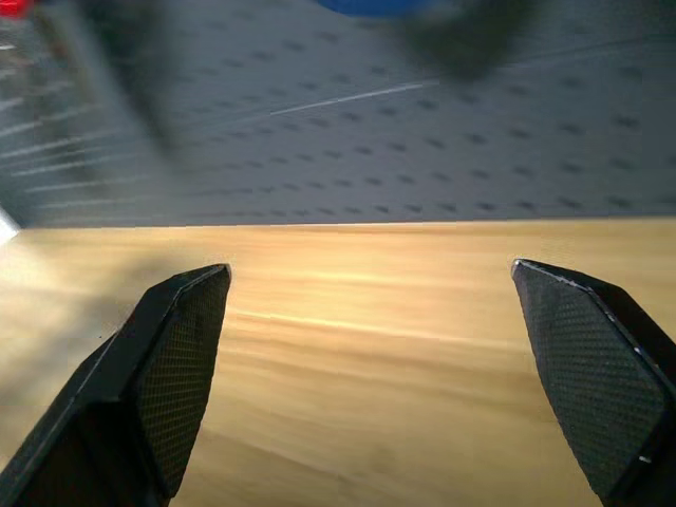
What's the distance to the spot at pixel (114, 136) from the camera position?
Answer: 369 millimetres
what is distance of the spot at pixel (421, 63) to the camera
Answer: 226 millimetres
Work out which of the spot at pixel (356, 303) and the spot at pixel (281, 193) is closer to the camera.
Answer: the spot at pixel (356, 303)
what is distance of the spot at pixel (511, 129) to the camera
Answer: 237 millimetres
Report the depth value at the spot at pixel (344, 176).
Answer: 307 millimetres
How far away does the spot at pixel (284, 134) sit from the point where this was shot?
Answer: 298 millimetres
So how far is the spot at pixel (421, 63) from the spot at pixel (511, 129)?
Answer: 63 millimetres
